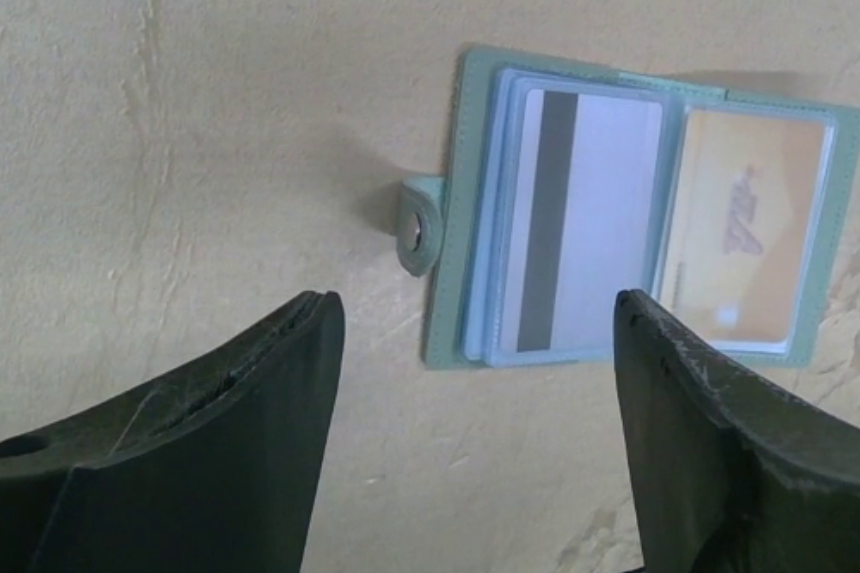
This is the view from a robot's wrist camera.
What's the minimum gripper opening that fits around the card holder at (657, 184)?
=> 0.098 metres
